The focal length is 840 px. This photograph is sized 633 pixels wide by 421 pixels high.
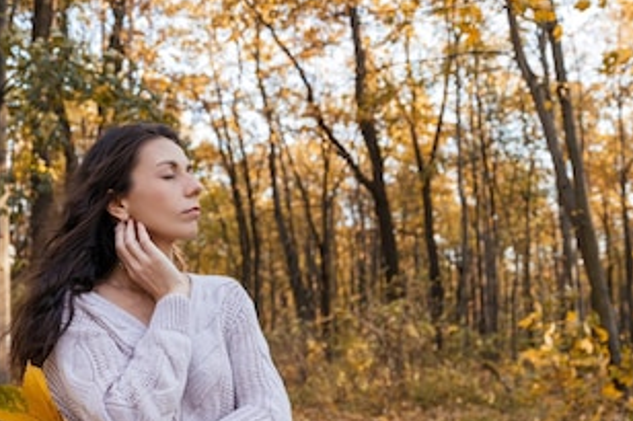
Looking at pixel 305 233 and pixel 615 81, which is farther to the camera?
pixel 305 233

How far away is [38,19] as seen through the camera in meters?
10.5

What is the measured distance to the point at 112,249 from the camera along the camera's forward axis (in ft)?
6.35

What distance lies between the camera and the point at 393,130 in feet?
69.4

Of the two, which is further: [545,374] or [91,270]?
[545,374]

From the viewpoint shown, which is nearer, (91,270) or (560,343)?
(91,270)

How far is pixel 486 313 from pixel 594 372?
58.0ft

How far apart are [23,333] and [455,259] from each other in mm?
34860

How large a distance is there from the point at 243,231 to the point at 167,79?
4.99 meters

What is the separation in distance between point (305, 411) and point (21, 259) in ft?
16.0

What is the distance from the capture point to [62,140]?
33.6ft

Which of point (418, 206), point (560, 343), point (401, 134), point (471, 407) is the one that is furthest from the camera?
point (418, 206)

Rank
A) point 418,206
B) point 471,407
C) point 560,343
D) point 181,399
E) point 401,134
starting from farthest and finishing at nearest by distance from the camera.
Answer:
point 418,206
point 401,134
point 471,407
point 560,343
point 181,399

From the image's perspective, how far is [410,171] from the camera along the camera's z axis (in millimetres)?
27743

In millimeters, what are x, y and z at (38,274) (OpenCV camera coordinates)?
(-641, 147, 1881)

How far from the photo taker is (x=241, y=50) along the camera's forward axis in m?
23.0

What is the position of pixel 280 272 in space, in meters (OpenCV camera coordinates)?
(-1.65, 2.75, 37.66)

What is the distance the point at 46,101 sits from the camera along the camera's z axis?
949 centimetres

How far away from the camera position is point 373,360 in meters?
13.4

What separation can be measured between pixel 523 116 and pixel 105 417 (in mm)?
23323

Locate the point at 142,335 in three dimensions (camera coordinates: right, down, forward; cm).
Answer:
(-36, 26, 174)

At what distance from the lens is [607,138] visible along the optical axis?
27238 millimetres

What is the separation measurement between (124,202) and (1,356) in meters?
8.78
